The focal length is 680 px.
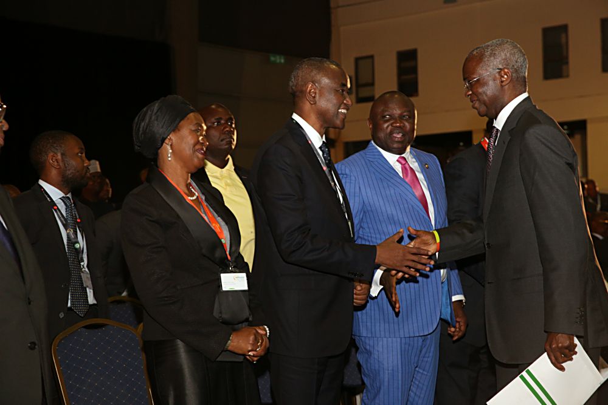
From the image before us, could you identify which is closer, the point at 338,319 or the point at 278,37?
the point at 338,319

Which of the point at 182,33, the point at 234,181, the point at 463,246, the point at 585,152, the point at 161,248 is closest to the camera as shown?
the point at 161,248

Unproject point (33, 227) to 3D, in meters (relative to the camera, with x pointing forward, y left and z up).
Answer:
(4.33, 1.71, -0.16)

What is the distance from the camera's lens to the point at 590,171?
1794 cm

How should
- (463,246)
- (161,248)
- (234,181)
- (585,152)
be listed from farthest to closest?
(585,152) > (234,181) > (463,246) > (161,248)

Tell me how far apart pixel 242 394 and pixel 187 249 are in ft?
2.20

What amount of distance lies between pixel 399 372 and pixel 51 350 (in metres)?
1.59

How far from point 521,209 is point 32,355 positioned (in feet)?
6.52

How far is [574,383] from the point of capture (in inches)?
104

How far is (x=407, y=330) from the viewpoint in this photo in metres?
3.33

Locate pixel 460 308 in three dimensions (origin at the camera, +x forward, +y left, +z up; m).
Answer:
(3.72, -0.85, -0.58)

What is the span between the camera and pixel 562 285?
101 inches

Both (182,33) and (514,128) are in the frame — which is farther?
(182,33)

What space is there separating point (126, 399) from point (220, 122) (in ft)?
7.18

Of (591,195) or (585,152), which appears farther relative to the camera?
(585,152)

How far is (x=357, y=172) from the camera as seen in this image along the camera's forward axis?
354cm

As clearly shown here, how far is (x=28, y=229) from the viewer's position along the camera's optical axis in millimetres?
4293

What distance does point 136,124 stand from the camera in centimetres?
295

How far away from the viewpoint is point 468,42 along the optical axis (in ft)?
61.5

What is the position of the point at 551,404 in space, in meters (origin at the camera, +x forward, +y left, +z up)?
(2.60, -0.94, -0.77)

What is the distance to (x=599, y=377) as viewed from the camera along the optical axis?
8.78ft

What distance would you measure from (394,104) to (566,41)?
15496mm

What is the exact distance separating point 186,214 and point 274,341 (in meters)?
0.67
